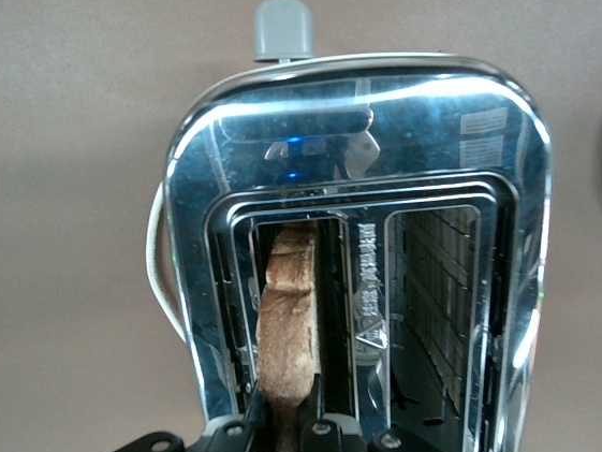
Q1. Compute the depth of pixel (404, 443) in camera coordinates.
(a) 0.07 metres (b) 0.16 metres (c) 0.10 metres (d) 0.05 metres
A1. c

Q2. Let me know the depth of the toaster at (397, 130).
(a) 0.31 metres (b) 0.21 metres (c) 0.15 metres
A2. c

Q3. What depth does the camera see pixel (285, 54) at?
(a) 0.19 metres (b) 0.12 metres
A3. a

Q4. Please report the distance between the lens and pixel (40, 238).
(a) 0.34 metres (b) 0.18 metres
A4. a

Q5. Which one is deeper in the image, pixel (295, 180) or pixel (156, 337)?
(a) pixel (295, 180) (b) pixel (156, 337)
A5. b

Q6. Is the distance from the camera to pixel (102, 428) smaller than the distance from the camera to pixel (327, 100)?
(a) No (b) Yes
A6. a

Q7. how far pixel (40, 238) from pixel (295, 180)
(a) 0.29 metres (b) 0.19 metres
A7. a

